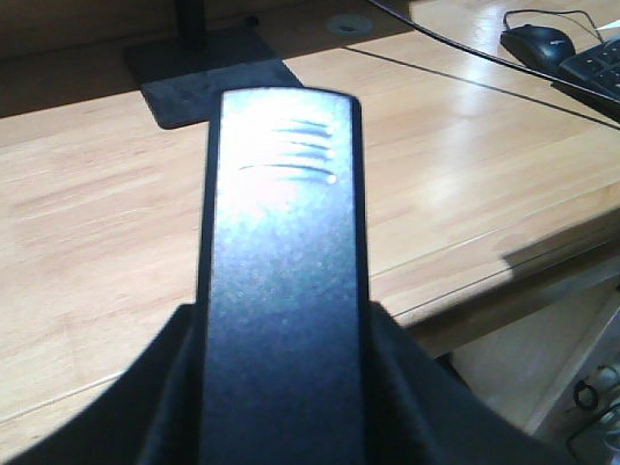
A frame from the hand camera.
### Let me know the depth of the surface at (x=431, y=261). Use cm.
Seen from the camera, the surface at (x=431, y=261) lies at a depth of 47.8 centimeters.

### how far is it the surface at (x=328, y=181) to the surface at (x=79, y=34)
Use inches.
Taking depth into account, the surface at (x=328, y=181) and the surface at (x=79, y=34) are 27.2 inches apart.

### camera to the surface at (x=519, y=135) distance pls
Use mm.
The camera sees the surface at (x=519, y=135) at a depth of 616 millimeters.

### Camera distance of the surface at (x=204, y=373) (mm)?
From where the picture was taken, the surface at (x=204, y=373) is about 88 millimeters away.

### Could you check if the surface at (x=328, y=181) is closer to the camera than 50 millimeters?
No

